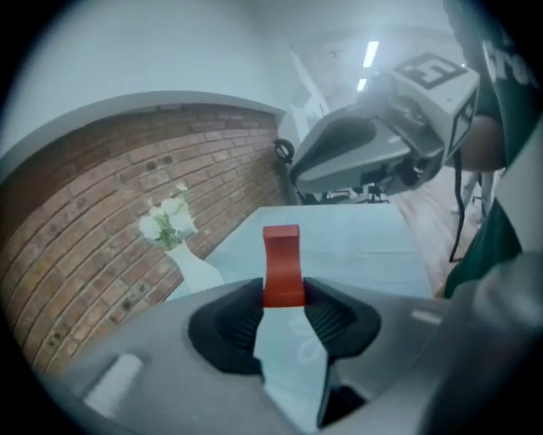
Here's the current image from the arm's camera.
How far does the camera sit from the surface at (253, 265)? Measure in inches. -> 17.3 inches
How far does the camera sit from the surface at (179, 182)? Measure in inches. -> 18.8 inches
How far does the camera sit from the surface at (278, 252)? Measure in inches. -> 4.3 inches
